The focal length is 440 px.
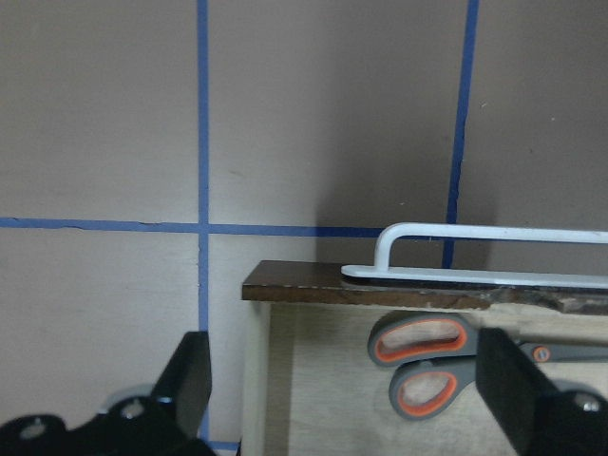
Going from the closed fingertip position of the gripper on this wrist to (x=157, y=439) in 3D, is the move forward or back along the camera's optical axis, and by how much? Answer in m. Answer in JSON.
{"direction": "back", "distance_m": 0.074}

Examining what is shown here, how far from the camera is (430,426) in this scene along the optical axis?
328 mm

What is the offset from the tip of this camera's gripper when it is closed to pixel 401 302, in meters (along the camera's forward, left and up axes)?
(0.093, -0.039, -0.005)

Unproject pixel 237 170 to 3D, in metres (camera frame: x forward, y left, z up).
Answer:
(0.426, 0.071, 0.054)

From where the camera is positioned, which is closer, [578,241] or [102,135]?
[578,241]

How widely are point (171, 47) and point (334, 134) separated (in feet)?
0.56

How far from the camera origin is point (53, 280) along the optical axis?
0.45 metres

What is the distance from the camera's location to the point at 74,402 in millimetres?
477

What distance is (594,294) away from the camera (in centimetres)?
26.0

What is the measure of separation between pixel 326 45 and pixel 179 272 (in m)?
0.26

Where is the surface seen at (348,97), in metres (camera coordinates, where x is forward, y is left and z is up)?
(0.410, -0.034, 0.119)

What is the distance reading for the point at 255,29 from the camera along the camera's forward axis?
402 mm

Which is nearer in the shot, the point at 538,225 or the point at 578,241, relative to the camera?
the point at 578,241

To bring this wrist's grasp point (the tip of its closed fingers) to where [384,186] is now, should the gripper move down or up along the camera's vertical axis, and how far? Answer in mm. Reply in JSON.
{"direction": "up", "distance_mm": 77}

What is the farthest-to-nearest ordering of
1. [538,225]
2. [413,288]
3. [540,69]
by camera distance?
[538,225] → [540,69] → [413,288]

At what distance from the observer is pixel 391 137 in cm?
41.5

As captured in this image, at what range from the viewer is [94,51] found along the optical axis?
16.17 inches

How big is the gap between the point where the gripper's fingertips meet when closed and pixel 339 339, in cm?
17.0

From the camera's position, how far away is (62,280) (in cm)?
45.3

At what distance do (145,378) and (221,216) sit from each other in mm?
195

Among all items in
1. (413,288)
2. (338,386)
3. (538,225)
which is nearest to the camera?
(413,288)

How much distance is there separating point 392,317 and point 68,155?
341 millimetres

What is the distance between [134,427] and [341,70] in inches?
14.52

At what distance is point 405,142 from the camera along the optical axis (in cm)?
41.6

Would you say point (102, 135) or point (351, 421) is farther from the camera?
point (102, 135)

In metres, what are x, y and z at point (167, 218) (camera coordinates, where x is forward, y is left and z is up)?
(0.437, 0.142, 0.008)

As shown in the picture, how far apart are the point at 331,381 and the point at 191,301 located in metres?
0.19
